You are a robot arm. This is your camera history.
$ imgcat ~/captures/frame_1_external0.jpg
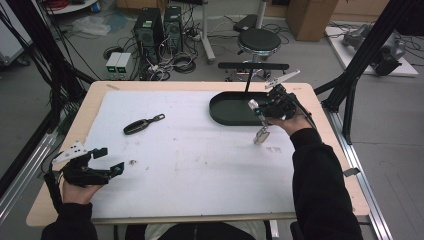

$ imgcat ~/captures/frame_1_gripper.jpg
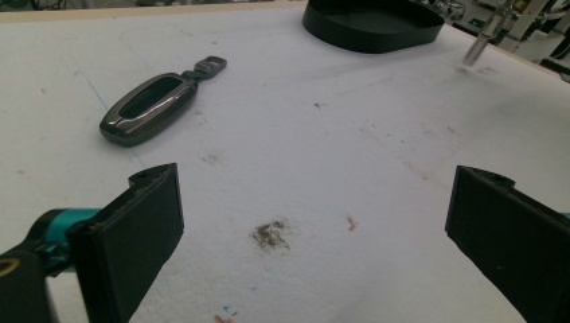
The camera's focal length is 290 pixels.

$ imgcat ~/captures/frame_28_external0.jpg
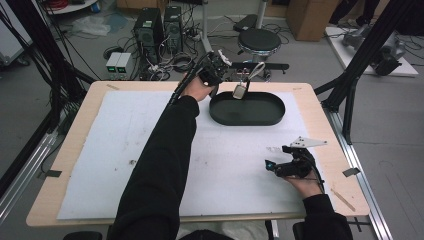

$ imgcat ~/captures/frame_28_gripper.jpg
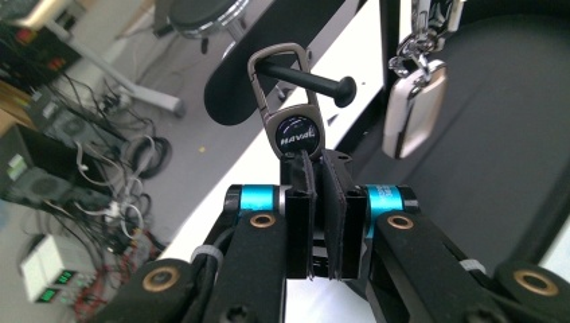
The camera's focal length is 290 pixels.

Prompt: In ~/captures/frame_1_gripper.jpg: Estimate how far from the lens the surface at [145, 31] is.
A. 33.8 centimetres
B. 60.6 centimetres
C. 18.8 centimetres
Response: A

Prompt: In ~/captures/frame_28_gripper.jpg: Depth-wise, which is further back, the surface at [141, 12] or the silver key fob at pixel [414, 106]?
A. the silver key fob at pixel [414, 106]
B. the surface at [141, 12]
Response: B

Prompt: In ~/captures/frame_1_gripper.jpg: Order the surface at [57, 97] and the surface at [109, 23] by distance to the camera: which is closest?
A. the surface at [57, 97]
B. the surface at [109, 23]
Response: A

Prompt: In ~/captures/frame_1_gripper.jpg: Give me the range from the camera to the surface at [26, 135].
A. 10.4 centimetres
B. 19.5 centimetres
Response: B

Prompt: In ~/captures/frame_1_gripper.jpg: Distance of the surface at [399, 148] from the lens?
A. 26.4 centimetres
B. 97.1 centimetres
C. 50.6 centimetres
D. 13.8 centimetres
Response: A

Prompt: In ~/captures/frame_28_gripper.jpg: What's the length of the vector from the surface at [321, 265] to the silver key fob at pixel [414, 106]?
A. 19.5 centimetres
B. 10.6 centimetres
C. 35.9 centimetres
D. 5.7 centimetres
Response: B

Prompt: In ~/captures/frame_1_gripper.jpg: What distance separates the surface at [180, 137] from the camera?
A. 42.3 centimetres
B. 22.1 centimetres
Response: B

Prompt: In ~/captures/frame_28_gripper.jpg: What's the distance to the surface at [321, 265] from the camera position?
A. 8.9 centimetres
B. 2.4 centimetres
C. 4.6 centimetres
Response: A

